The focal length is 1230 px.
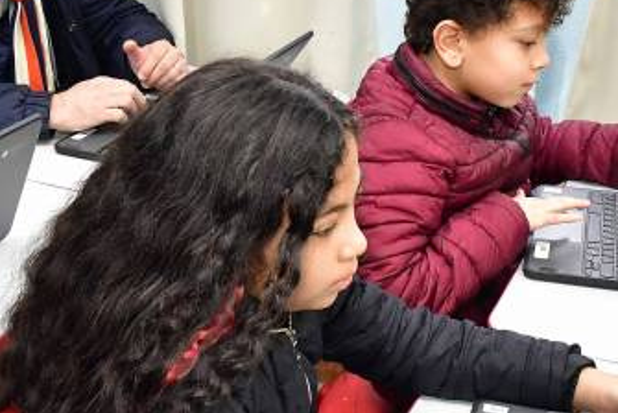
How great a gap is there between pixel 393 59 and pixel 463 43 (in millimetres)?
106

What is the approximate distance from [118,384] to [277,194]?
21 centimetres

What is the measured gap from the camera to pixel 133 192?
1.05 metres

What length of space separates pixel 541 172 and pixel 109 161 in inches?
43.9

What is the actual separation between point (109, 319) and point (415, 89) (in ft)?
2.82

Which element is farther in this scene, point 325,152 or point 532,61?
point 532,61

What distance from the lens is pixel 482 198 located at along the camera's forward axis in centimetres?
182

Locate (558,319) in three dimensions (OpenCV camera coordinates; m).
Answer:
(0.30, 0.14, 1.54)

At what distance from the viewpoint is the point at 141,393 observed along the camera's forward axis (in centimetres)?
102

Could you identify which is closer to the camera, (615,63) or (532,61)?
(532,61)

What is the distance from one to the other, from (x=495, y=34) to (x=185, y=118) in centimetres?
83

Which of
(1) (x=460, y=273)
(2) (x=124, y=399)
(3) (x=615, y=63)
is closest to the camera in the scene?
(2) (x=124, y=399)

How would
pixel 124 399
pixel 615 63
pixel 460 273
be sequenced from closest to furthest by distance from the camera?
pixel 124 399 → pixel 460 273 → pixel 615 63

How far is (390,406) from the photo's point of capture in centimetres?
160

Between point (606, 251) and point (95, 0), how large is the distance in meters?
1.17

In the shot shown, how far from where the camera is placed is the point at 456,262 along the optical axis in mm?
1630

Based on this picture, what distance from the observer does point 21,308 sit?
1126mm

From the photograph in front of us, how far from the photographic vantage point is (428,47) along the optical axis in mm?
1829

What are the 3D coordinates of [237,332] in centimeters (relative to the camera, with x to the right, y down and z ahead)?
(-6, 11, 107)

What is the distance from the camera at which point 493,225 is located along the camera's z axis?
5.47 ft

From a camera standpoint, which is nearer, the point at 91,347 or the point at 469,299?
the point at 91,347

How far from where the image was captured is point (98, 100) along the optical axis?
2.00m

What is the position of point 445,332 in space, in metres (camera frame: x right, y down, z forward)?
(0.15, 0.14, 1.37)
